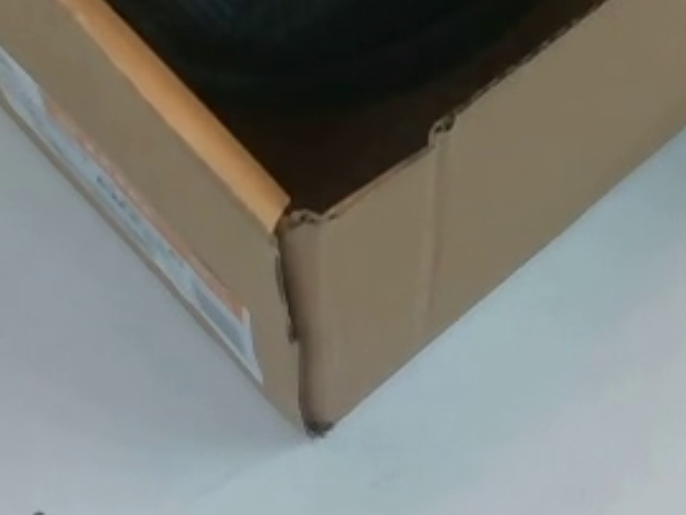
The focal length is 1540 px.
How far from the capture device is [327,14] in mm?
327

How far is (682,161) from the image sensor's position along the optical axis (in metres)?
0.420

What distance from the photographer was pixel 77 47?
305 mm

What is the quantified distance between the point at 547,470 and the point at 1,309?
148 millimetres

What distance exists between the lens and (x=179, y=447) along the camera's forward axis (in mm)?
392

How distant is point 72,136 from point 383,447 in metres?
0.110

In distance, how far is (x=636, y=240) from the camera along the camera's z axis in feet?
1.348

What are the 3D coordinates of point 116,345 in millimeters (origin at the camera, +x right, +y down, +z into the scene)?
(-59, 23, 404)

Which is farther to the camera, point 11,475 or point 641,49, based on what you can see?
point 11,475

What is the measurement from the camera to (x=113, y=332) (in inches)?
15.96

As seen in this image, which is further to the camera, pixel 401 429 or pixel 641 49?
pixel 401 429

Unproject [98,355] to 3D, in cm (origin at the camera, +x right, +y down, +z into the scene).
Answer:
(-6.4, 2.6, 40.3)

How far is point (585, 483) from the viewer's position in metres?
0.385

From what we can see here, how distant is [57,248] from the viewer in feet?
1.364

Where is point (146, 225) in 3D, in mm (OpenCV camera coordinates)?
(-46, -7, 363)

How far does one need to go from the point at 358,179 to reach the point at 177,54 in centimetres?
10.7

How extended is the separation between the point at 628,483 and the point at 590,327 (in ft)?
0.134

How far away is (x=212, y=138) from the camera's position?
0.284 meters

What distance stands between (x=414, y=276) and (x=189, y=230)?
0.050m

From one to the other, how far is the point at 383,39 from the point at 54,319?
4.95 inches
